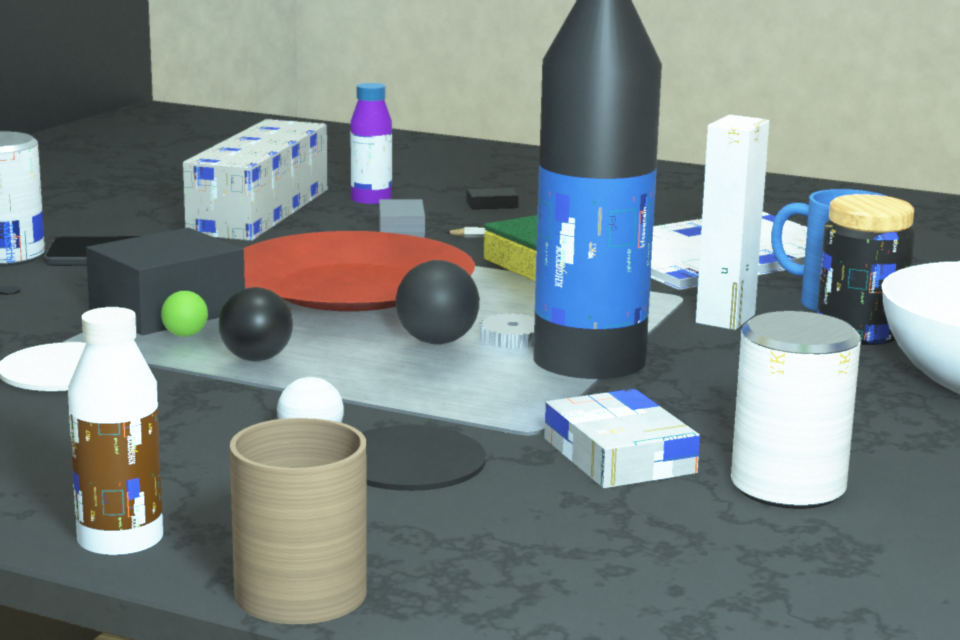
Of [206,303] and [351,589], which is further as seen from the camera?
[206,303]

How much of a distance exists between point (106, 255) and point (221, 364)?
156 millimetres

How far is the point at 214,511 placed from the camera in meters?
1.057

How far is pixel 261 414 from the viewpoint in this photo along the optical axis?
3.976ft

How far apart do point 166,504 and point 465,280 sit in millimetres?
354

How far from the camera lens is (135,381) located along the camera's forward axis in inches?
38.44

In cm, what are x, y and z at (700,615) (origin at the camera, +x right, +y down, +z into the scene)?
(12.2, 16.3, 94.2)

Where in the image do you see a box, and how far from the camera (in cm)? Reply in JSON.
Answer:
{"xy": [621, 438], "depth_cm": 110.8}

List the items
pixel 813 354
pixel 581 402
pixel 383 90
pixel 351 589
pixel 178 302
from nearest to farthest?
pixel 351 589 < pixel 813 354 < pixel 581 402 < pixel 178 302 < pixel 383 90

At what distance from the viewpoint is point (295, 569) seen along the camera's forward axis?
2.996 ft

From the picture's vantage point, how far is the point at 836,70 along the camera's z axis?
12.843 ft

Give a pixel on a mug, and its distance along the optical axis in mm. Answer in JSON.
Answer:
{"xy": [299, 519], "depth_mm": 904}

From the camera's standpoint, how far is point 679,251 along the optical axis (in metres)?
1.593

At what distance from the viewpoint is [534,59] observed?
4.403 metres

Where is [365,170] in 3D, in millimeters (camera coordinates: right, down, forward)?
(-119, -155, 1766)

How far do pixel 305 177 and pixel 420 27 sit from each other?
2912mm

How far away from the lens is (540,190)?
4.177ft

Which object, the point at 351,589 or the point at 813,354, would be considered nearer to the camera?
the point at 351,589

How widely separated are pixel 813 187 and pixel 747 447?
2.808ft
